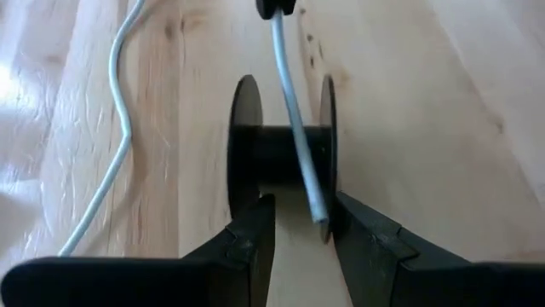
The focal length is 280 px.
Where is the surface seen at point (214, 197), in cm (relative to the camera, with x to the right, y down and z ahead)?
(-3.2, 2.2, 14.8)

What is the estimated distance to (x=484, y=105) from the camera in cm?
15.3

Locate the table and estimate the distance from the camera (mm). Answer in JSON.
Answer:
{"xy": [85, 153], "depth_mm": 168}

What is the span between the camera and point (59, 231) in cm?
14.9

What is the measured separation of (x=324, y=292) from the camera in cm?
12.4

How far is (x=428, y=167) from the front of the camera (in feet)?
0.465

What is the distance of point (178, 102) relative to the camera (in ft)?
0.579

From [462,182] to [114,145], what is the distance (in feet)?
0.644

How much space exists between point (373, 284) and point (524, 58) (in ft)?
0.589

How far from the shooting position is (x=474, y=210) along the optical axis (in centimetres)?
13.1

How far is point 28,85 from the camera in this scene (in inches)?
7.81

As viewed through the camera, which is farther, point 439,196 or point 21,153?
point 21,153

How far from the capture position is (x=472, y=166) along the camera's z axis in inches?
5.50

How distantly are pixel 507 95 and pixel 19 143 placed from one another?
0.299 metres

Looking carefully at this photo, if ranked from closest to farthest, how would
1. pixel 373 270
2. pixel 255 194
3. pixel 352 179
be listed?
pixel 373 270 < pixel 255 194 < pixel 352 179

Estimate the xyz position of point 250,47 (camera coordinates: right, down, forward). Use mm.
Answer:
(-16, -74, 189)

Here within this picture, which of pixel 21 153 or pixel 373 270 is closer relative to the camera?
pixel 373 270

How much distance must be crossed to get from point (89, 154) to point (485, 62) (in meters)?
0.246
